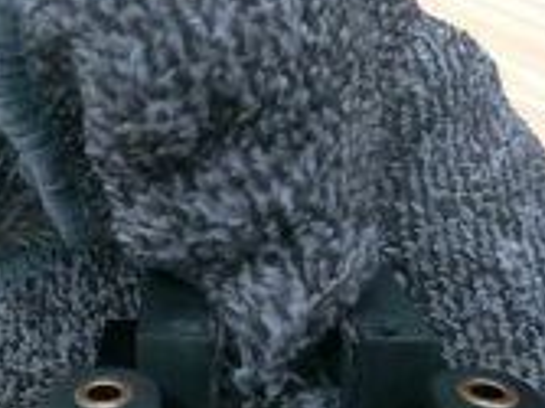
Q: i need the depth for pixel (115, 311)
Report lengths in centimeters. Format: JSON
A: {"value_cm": 9.0}
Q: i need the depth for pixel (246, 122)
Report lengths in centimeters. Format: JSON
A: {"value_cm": 7.3}
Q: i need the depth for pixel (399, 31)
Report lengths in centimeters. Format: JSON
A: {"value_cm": 9.0}
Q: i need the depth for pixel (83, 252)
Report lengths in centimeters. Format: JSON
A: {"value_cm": 8.9}
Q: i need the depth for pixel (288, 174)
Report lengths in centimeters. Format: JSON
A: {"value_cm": 7.5}
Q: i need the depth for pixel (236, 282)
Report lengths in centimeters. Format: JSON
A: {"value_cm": 7.8}
